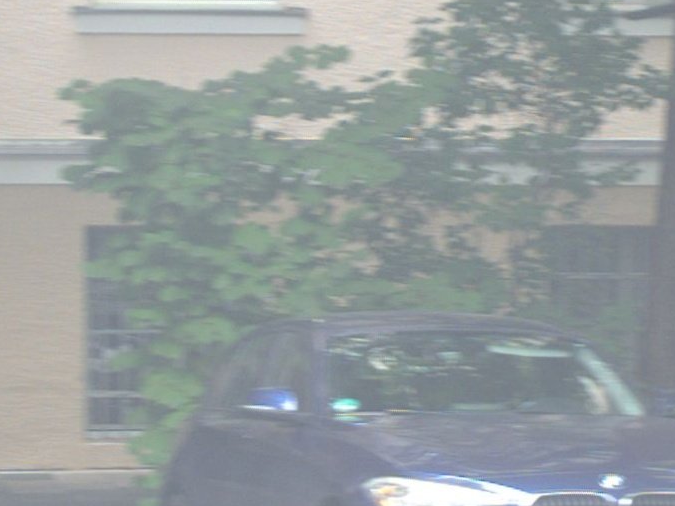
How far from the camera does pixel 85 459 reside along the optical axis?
76.0 feet

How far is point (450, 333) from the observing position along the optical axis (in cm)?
1446

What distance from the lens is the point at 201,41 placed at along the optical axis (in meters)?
23.4

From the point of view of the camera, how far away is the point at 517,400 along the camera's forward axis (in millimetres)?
15082

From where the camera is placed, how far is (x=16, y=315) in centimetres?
2311

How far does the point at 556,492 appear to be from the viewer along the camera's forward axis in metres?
12.5

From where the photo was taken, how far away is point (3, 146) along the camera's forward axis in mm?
23142

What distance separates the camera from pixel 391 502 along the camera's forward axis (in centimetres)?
1271

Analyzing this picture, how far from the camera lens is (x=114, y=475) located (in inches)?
893
